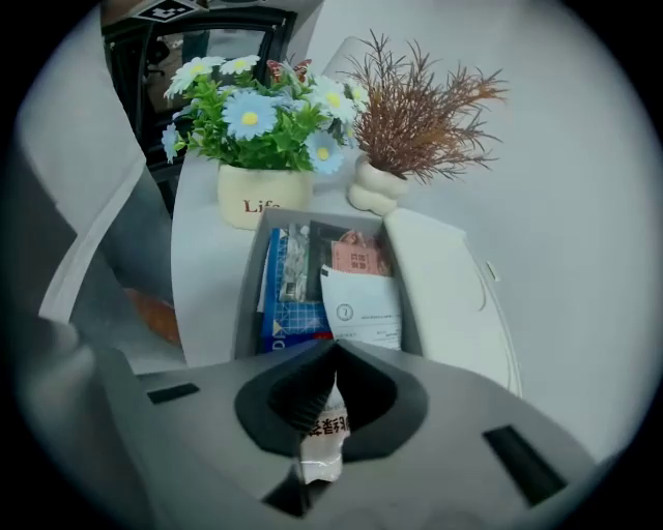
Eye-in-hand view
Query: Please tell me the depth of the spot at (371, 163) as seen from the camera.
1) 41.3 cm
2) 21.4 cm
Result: 2
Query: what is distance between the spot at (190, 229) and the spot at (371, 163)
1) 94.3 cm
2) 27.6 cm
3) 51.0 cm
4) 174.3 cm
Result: 2
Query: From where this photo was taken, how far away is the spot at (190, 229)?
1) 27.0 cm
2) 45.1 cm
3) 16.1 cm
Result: 3
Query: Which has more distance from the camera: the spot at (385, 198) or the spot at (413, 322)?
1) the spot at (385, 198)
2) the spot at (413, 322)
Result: 1
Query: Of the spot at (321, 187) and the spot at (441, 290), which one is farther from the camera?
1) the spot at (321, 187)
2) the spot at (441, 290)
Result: 1
